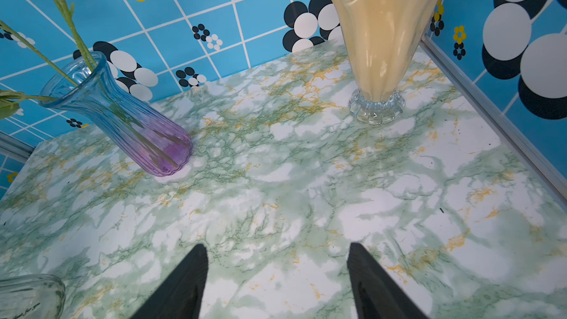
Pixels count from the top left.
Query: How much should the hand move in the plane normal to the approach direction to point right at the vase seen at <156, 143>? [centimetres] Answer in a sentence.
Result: Move 21.0 cm left and 9.8 cm down.
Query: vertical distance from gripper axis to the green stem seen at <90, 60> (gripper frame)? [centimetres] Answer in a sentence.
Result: Offset is 4.0 cm up.
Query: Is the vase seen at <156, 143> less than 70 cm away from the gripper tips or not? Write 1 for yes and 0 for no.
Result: 1
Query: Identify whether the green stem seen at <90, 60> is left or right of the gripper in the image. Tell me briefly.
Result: Hmm, left.
